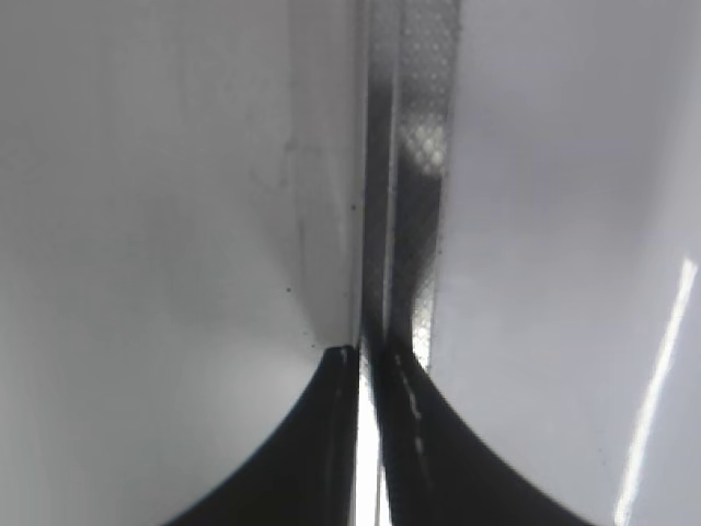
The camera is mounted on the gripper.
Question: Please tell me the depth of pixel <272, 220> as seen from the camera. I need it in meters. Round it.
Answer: 0.11

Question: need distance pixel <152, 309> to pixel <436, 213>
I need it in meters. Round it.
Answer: 0.06

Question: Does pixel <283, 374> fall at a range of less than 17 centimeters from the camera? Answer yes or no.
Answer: Yes

